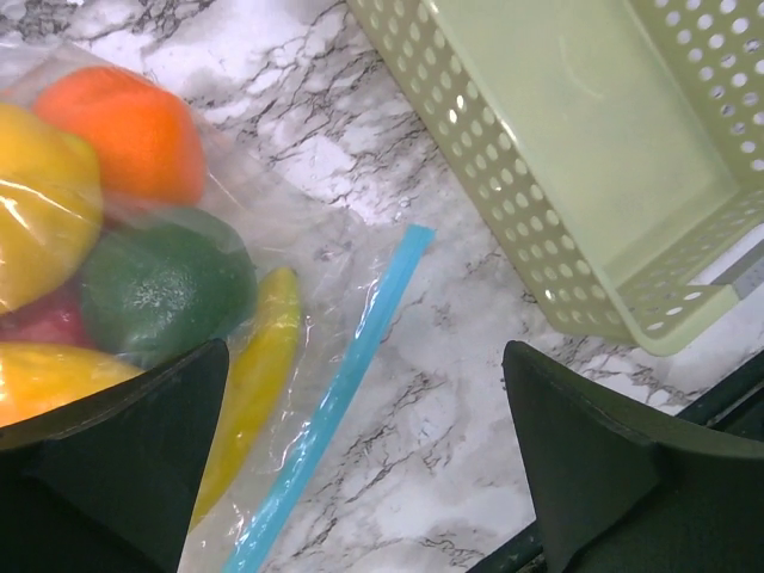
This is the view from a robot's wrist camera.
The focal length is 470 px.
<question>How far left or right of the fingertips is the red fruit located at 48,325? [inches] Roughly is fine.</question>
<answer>Left by 4 in</answer>
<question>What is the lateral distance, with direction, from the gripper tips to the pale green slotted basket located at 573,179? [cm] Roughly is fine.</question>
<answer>Right by 13 cm</answer>
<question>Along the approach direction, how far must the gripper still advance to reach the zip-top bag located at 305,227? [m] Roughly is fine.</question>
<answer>0.13 m</answer>
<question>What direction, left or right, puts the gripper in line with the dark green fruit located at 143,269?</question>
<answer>Left</answer>
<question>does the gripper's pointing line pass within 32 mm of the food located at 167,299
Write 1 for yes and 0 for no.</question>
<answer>0</answer>
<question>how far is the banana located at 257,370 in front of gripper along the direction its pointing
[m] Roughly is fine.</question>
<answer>0.02 m</answer>
